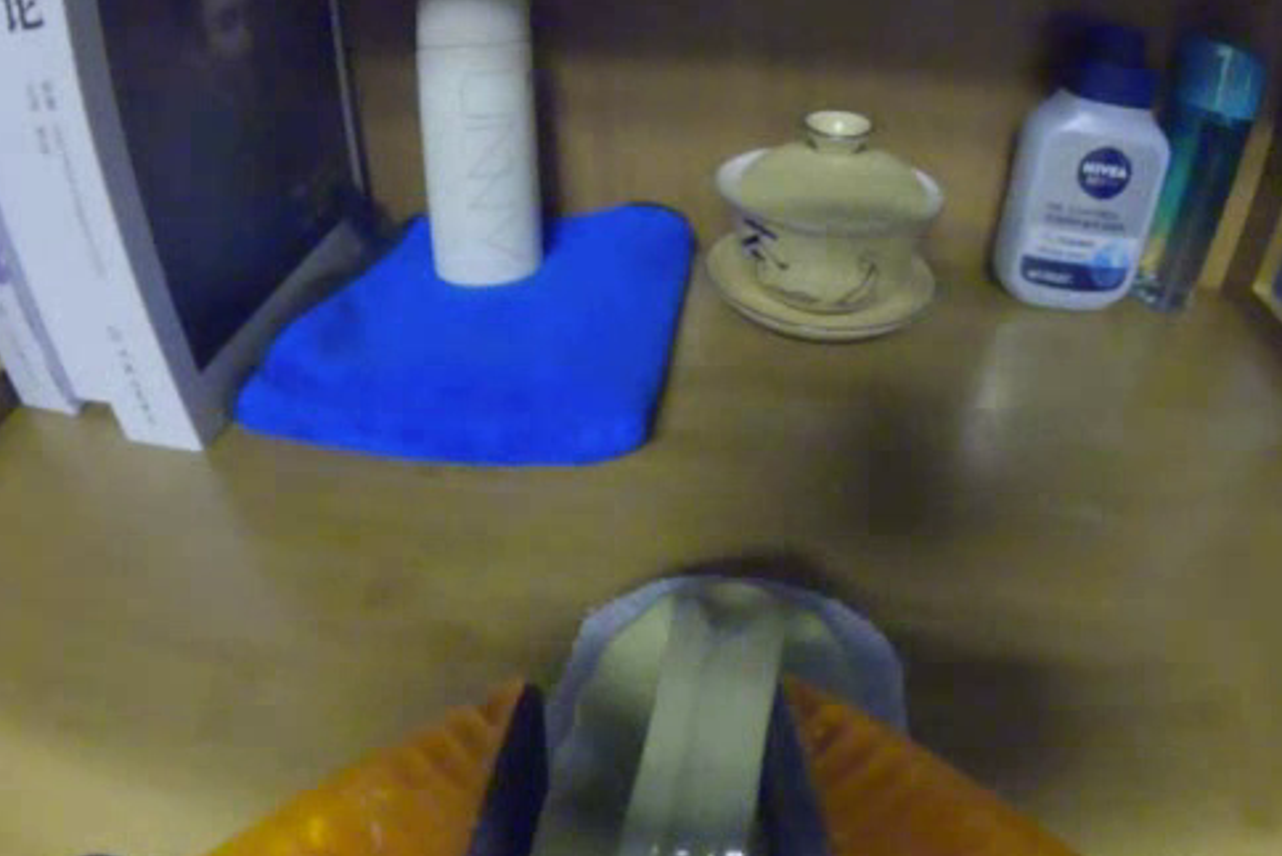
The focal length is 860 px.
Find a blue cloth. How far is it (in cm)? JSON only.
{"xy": [438, 374], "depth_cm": 26.2}
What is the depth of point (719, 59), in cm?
33.0
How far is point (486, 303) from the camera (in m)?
0.31
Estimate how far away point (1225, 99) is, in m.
0.28
